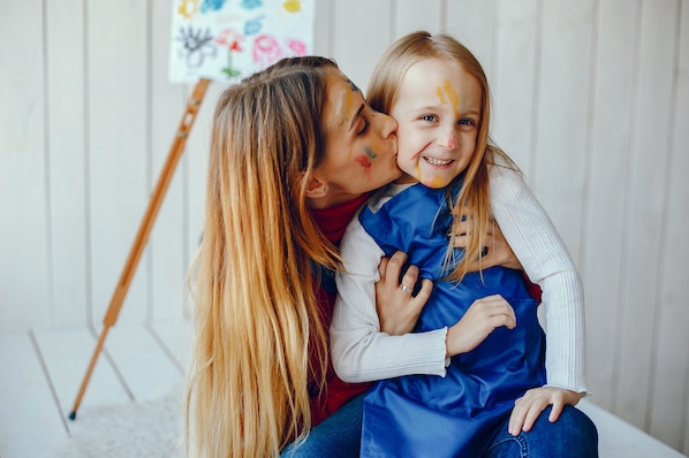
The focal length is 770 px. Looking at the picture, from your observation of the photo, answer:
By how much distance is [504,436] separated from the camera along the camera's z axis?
1.22m

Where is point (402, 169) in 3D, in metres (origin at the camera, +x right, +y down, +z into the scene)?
(0.10, -0.11, 1.39)

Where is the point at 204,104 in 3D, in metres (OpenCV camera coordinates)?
(-0.50, -0.44, 2.74)

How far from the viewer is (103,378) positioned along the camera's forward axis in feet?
7.38

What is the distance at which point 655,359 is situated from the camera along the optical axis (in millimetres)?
3411

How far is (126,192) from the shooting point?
270 cm

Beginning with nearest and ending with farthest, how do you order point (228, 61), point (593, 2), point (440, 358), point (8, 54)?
1. point (440, 358)
2. point (228, 61)
3. point (8, 54)
4. point (593, 2)

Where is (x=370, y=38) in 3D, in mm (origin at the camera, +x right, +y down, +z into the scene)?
(96, -709, 2869)

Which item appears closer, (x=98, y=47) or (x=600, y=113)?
(x=98, y=47)

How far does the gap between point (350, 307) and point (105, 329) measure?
929mm

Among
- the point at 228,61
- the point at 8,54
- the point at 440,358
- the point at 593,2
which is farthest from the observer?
the point at 593,2

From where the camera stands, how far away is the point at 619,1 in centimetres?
312

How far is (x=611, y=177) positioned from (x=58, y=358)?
7.39ft

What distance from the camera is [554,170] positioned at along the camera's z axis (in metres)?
3.16

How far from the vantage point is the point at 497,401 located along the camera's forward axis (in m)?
1.26

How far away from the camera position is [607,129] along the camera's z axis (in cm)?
319

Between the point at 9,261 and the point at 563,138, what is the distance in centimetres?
216

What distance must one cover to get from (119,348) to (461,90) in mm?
1647

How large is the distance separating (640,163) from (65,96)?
2279 millimetres

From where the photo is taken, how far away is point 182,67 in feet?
6.81

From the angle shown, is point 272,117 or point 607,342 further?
point 607,342

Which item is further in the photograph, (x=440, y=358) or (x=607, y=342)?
(x=607, y=342)

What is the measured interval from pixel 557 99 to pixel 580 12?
36cm
